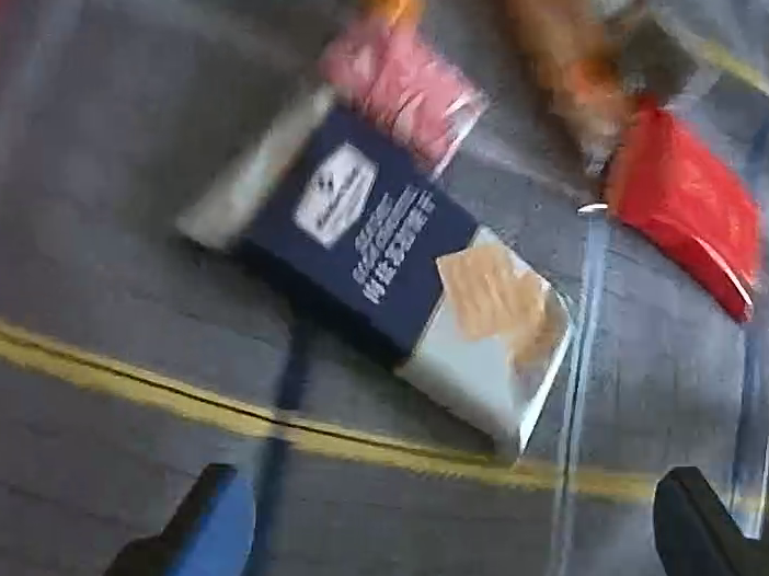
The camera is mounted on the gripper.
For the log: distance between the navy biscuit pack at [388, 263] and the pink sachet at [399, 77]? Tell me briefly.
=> Close to 0.058 m.
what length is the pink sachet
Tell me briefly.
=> Estimated 0.051 m.
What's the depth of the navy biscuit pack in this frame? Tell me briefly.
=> Somewhere near 0.194 m.
